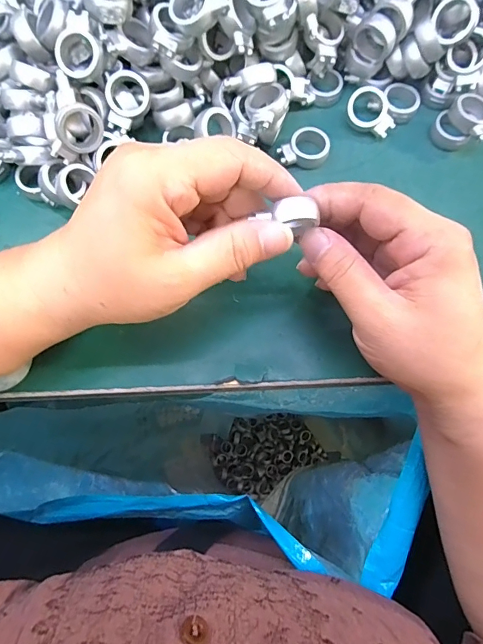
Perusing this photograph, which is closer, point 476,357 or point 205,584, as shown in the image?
point 476,357

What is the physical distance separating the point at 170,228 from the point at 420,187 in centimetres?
18.2

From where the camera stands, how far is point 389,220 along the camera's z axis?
0.181 metres

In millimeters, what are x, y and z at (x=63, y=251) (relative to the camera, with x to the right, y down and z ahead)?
(-73, -29, 175)

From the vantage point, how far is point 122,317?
18.9 centimetres

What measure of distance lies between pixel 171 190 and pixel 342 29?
0.193m

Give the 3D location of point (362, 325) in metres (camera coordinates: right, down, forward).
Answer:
(0.054, 0.002, 0.186)

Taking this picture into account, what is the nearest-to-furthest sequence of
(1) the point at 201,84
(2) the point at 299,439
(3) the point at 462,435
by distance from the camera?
1. (3) the point at 462,435
2. (1) the point at 201,84
3. (2) the point at 299,439

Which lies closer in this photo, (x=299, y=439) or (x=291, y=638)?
(x=291, y=638)

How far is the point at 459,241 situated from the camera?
0.565ft

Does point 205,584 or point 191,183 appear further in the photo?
point 205,584

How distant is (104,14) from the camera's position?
0.233m

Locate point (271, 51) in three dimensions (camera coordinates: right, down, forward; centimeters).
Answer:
(2.0, -17.3, 27.0)

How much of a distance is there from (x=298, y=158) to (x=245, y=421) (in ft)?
2.195

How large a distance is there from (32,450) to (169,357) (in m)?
0.214

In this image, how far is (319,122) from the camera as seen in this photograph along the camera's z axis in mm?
289

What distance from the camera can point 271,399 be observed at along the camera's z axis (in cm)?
31.4

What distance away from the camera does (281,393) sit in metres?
0.314

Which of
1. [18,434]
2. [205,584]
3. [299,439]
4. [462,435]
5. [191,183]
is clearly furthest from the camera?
[299,439]

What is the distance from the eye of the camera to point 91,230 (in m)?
0.168

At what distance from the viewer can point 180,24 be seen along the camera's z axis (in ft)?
0.779

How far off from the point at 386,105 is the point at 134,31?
165 mm

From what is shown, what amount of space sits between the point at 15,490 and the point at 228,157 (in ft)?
1.101
